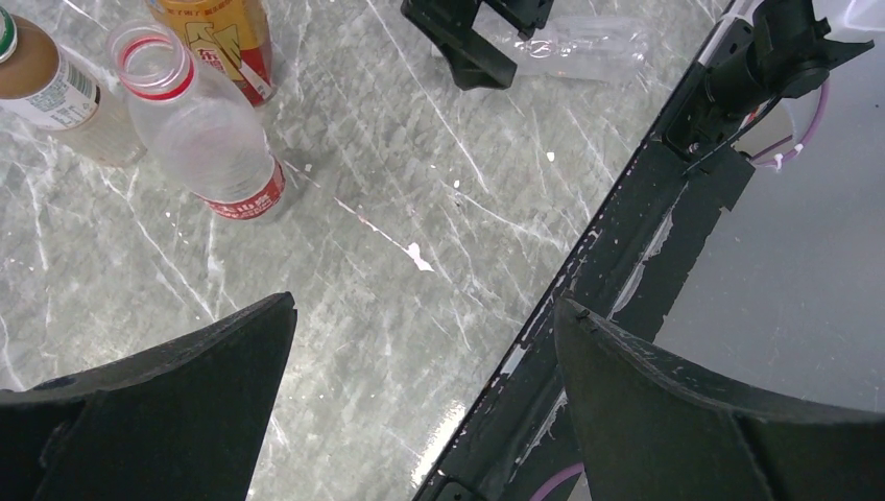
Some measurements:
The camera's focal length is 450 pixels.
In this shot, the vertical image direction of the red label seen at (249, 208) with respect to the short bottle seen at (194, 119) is down.
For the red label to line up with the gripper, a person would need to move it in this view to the right.
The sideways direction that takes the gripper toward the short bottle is left.
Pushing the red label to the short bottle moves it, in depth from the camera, closer
